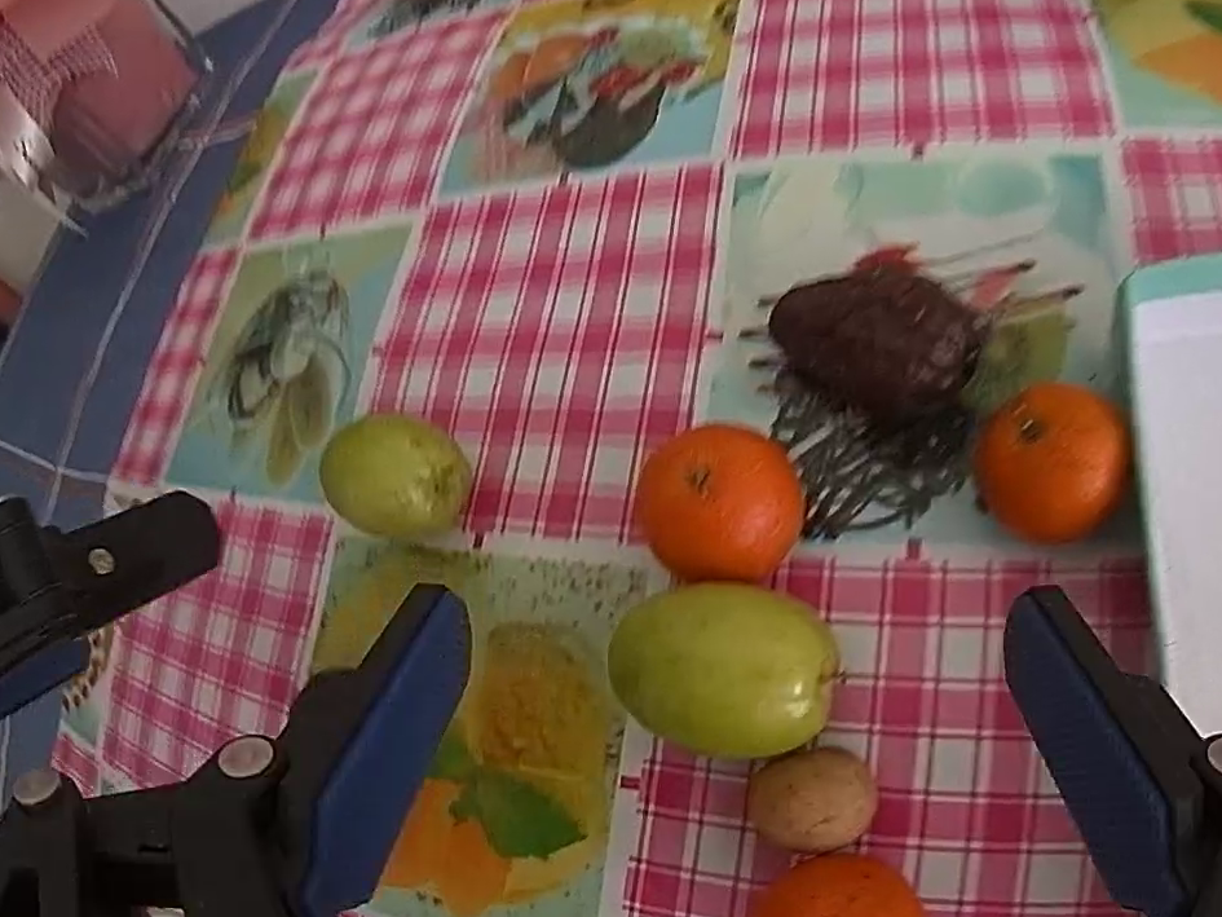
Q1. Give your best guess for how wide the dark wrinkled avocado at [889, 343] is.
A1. 1.4 inches

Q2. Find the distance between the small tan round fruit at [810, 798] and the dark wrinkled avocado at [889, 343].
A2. 3.9 inches

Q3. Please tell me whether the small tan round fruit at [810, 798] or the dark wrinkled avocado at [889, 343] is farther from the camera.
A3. the dark wrinkled avocado

